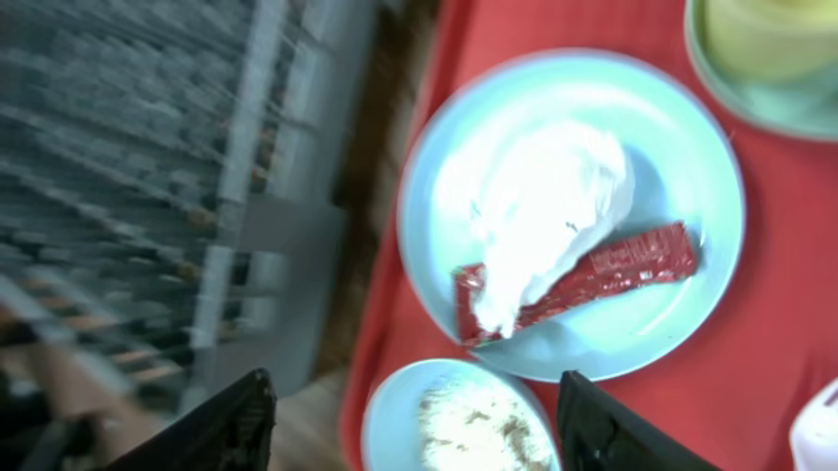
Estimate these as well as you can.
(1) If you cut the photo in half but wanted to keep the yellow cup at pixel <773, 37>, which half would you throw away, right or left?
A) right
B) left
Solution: B) left
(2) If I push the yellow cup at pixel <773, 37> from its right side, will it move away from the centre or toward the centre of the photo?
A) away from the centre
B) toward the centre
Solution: B) toward the centre
